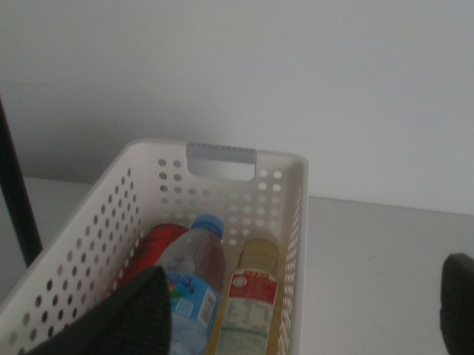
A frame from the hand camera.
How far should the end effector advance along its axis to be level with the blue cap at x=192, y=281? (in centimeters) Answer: 20.4
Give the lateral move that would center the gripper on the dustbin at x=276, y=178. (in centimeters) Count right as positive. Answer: -2.4
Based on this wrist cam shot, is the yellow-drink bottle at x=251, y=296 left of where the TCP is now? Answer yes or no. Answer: yes
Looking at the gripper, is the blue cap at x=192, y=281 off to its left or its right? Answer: left
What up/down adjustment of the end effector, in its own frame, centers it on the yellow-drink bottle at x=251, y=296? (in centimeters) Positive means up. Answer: -16.7
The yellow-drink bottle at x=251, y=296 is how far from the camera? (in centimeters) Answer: 39.4
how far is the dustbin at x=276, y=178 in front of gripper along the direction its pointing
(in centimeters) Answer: 34.2
